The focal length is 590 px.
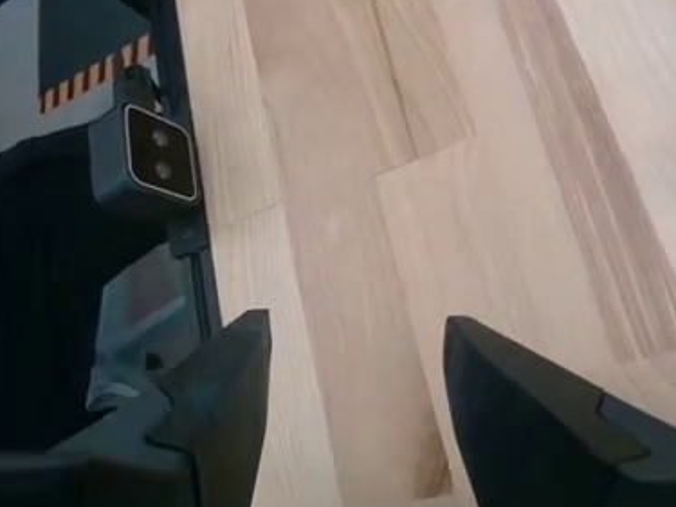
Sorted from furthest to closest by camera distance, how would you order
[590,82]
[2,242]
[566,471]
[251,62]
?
[2,242], [251,62], [590,82], [566,471]

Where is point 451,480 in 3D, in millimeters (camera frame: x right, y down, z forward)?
(42, 84, 221)

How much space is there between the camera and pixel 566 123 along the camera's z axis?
0.228 meters

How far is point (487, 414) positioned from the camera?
0.289 ft

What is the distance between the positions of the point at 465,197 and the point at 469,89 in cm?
4.8

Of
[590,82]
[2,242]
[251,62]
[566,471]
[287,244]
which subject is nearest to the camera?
[566,471]

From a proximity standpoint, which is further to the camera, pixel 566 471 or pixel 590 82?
pixel 590 82

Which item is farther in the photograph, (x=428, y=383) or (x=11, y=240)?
(x=11, y=240)

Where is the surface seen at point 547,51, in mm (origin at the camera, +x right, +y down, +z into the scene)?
(84, -82, 237)

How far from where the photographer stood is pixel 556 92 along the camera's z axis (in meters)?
0.232

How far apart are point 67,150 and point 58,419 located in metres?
0.328

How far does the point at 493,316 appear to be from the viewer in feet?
0.742

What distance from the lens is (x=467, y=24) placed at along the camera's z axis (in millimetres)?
254

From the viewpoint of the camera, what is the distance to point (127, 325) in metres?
1.246

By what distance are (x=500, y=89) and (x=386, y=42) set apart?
0.198 ft

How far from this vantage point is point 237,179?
29.2 cm

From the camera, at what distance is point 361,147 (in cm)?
26.5

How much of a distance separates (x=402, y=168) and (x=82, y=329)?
2.053 ft

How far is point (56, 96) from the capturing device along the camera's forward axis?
1.665 metres

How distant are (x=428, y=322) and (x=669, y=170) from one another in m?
0.102

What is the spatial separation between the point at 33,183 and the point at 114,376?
582mm

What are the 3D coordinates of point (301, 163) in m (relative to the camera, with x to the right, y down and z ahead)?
(-0.017, -0.043, 0.277)
